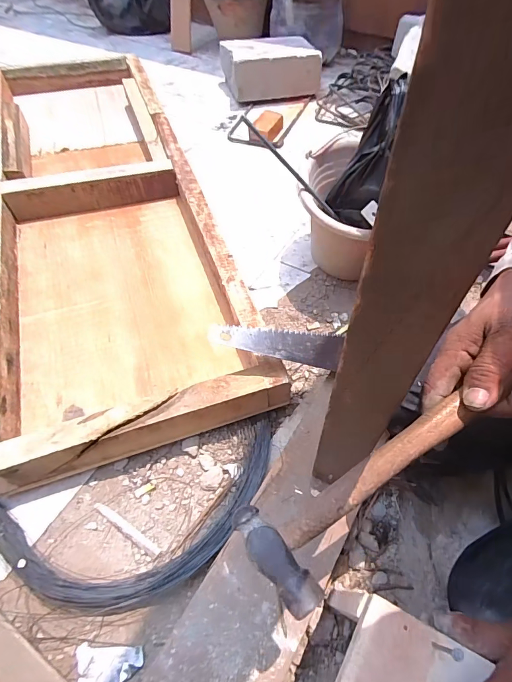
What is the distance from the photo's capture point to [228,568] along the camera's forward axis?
1.232ft

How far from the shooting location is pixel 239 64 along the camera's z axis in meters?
1.136

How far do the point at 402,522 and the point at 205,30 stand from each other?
6.196 ft

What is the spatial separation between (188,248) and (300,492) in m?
0.545

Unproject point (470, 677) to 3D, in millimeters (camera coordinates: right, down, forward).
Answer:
(130, 205, 190)

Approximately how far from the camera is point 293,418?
54.5cm

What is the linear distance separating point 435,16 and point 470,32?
10 mm

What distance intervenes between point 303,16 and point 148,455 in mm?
1446

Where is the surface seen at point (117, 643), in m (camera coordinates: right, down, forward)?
(-0.155, 0.342, 0.392)

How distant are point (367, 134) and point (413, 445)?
0.572 m

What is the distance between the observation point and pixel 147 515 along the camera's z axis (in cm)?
48.6

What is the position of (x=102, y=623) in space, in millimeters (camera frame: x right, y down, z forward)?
(-175, 328, 407)

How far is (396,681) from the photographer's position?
19.5 cm

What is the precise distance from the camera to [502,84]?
10.7cm

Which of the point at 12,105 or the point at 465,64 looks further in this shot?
the point at 12,105

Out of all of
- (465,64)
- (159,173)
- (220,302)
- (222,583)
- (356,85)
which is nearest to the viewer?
(465,64)

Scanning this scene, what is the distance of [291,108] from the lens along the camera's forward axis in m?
1.216

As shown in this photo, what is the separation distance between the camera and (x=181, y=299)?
695 millimetres

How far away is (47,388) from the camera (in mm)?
579

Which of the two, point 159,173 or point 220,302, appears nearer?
point 220,302

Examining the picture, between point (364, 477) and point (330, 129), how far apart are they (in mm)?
1129

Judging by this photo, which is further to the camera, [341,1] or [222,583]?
[341,1]

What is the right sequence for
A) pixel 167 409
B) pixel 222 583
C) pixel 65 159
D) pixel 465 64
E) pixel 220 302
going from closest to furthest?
pixel 465 64
pixel 222 583
pixel 167 409
pixel 220 302
pixel 65 159
